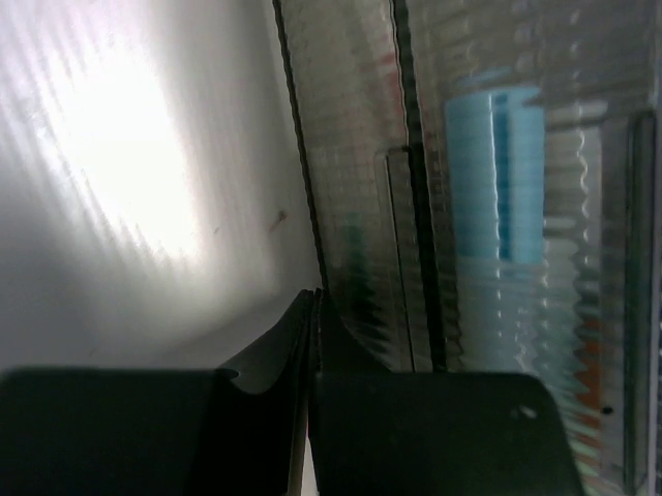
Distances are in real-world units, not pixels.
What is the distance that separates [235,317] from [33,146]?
7.4cm

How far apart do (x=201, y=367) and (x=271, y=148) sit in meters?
0.077

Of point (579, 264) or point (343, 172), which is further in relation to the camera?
point (343, 172)

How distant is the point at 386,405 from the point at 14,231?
108 millimetres

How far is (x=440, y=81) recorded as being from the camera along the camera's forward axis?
8.6 cm

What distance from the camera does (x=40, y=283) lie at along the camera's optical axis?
0.339 ft

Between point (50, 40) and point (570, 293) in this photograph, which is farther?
point (50, 40)

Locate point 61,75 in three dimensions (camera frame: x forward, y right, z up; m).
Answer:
(0.102, -0.068, 0.045)

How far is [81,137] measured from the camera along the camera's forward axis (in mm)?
105

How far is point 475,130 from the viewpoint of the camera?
0.082 meters

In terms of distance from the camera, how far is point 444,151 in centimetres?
9.0

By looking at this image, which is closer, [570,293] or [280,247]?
[570,293]

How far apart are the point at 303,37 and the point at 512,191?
8.0cm

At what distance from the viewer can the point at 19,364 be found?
0.335 ft

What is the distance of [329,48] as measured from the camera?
112mm

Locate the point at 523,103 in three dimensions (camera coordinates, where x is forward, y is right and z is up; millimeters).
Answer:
(73, 35, 28)

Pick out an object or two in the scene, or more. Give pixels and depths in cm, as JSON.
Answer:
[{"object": "light-blue-ended tube", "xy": [494, 176], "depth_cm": 8.2}]

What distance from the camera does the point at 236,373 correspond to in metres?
0.075
